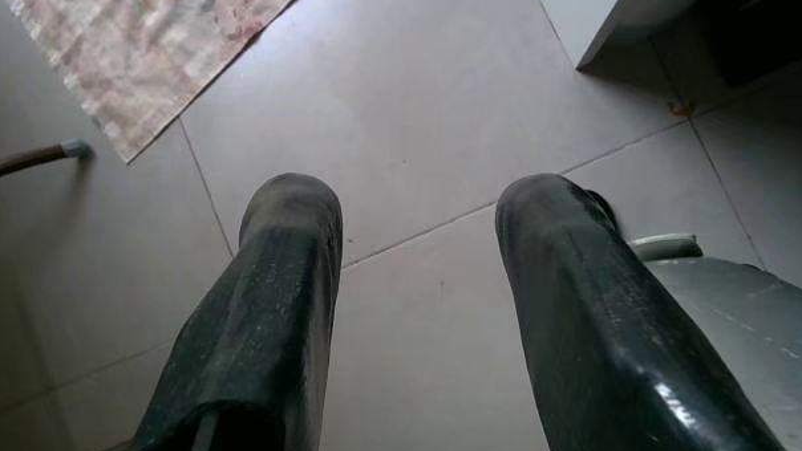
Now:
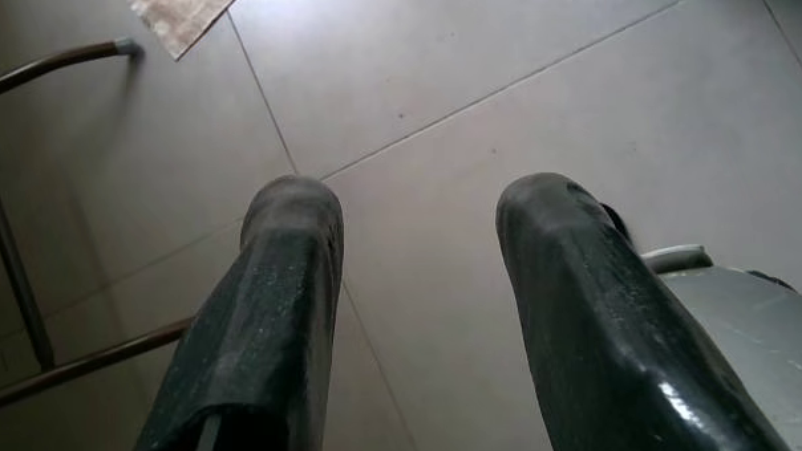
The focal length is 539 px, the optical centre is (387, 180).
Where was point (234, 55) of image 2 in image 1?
[185, 164]
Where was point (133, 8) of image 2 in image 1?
[83, 107]
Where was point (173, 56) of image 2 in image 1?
[123, 160]
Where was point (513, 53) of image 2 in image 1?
[463, 185]
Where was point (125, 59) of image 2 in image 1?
[73, 161]
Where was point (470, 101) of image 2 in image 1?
[420, 230]
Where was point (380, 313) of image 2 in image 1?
[327, 435]
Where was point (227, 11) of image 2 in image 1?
[179, 118]
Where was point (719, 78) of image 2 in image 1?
[662, 226]
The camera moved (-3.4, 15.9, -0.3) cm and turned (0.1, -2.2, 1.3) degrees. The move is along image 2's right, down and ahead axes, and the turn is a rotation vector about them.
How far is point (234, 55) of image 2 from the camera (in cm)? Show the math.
Same point in image 1: (185, 164)
Lens distortion: small
Without the rotation = (185, 164) rotated by (-0.1, 2.2, -1.3) degrees = (208, 169)
Shift in y = 169 − 55 = 114 px
Pixels from centre = 169 − 180 = -11 px
Depth = (focal length × move down − pixels from centre × move ahead) / shift = (539 × 15.9 − (-11) × (-0.3)) / 114 = (8570.1 − 3.3) / 114 = 8566.8 / 114 = 75.1 cm
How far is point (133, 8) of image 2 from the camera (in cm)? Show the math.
Same point in image 1: (83, 107)
Lens distortion: small
Without the rotation = (83, 107) rotated by (-0.1, 2.2, -1.3) degrees = (108, 116)
Shift in y = 116 − 8 = 108 px
Pixels from centre = 116 − 180 = -64 px
Depth = (focal length × move down − pixels from centre × move ahead) / shift = (539 × 15.9 − (-64) × (-0.3)) / 108 = (8570.1 − 19.2) / 108 = 8550.9 / 108 = 79.2 cm
